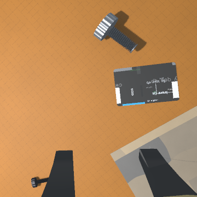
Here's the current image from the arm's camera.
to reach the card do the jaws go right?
yes

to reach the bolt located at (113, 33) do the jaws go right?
yes

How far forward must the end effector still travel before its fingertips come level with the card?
29.1 cm

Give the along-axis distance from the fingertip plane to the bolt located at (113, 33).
30.1 cm

